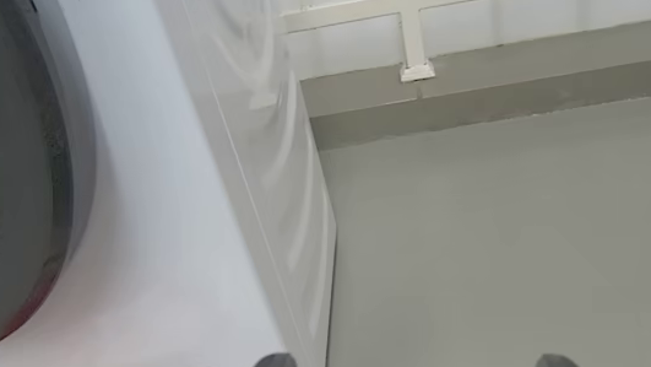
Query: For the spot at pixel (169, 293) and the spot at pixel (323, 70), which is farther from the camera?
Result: The spot at pixel (323, 70) is the more distant one.
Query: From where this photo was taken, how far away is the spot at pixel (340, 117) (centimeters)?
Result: 142.9 cm or so.
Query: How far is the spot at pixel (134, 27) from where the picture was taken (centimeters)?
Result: Depth: 47.3 cm.
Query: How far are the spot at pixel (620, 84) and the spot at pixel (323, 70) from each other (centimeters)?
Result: That's roughly 71.3 cm.
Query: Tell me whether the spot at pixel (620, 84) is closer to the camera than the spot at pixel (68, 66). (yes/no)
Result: no
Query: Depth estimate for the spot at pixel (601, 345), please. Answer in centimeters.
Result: I'd say 70.9 cm.
